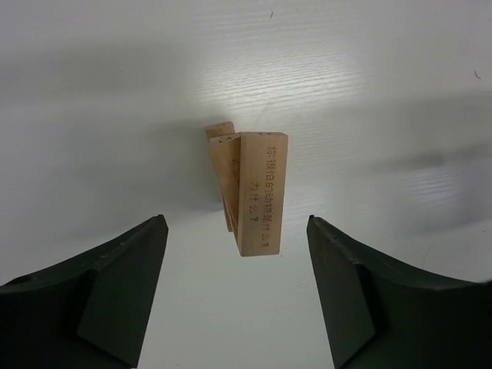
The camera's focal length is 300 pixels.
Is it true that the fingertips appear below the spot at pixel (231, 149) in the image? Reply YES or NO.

YES.

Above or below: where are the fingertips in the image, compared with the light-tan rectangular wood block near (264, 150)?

Below.

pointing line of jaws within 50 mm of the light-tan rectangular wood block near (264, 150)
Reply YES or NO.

YES

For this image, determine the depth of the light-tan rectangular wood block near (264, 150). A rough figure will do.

Approximately 163 mm.

